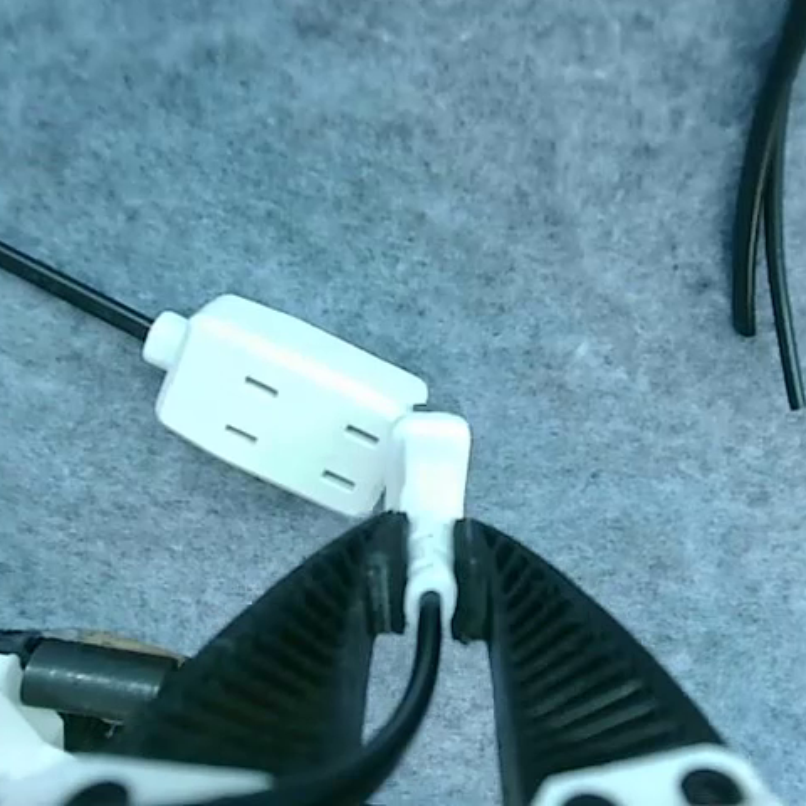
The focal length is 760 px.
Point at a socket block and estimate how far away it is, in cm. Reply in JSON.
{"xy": [274, 418], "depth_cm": 15.2}
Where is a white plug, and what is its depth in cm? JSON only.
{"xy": [430, 462], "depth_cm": 13.7}
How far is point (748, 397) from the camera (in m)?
0.173
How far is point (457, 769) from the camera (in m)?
0.225
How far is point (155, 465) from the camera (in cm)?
17.9
